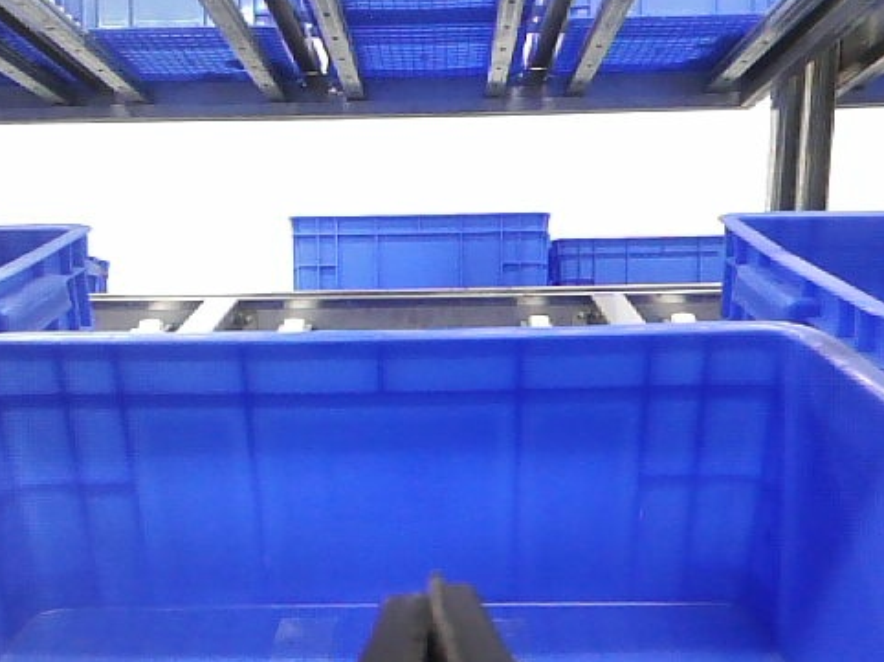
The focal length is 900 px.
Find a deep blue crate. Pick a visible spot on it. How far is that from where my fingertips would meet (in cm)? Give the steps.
Where the fingertips would meet: at (435, 659), depth ≈ 11.7 cm
Deep blue crate: at (501, 248), depth ≈ 152.7 cm
Forward = object depth − fingertip depth = 152.7 − 11.7 = 141.0 cm
Right of the fingertips ≈ 14.8 cm
Down from the fingertips ≈ -30.8 cm
Distance = √(forward² + right² + down²) = √(141.0² + 14.8² + (-30.8)²) = 145.1 cm
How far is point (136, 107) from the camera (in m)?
2.068
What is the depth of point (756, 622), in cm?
48.2
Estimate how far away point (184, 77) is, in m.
2.010
